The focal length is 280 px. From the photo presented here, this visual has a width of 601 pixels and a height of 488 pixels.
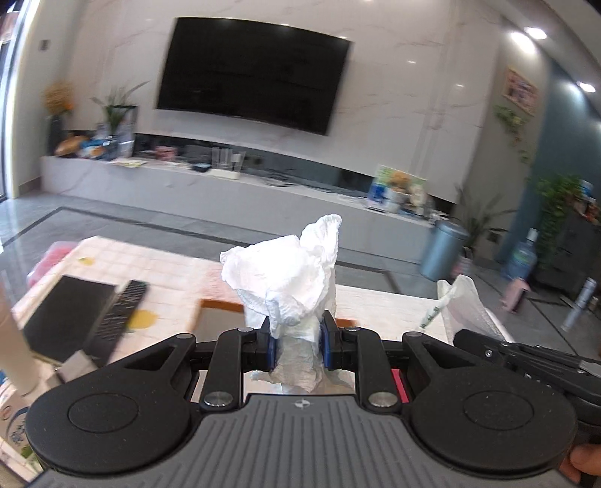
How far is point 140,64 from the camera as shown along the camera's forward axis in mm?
1371

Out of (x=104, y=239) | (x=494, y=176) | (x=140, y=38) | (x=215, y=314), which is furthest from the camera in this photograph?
(x=494, y=176)

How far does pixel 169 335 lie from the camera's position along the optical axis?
0.384 meters

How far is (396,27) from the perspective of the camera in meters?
1.350

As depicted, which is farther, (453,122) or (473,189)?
(473,189)

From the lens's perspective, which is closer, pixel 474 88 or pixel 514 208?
pixel 474 88

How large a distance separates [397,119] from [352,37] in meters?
0.644

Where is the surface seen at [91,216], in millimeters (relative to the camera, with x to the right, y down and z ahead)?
(-1300, -227, 1385)

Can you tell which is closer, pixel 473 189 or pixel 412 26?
pixel 412 26

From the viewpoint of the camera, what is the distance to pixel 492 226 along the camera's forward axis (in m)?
2.069

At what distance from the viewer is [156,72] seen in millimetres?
1420

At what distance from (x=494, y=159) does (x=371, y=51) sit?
129.6 centimetres

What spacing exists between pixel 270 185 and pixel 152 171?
0.755m

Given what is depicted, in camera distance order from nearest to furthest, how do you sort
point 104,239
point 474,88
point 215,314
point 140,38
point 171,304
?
point 215,314 < point 171,304 < point 104,239 < point 140,38 < point 474,88

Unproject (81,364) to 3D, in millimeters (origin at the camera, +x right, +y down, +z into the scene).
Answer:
(-278, 142, 254)

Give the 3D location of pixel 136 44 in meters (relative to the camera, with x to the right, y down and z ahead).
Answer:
(-1.143, -1.445, 1.296)

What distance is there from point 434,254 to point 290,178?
3.543ft

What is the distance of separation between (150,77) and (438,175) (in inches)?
85.51

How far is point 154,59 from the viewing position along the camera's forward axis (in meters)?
1.372

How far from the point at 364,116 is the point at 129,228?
160.4cm

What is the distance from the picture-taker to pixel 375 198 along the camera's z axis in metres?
1.887

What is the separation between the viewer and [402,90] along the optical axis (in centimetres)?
156.7

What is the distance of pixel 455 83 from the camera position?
1.523m
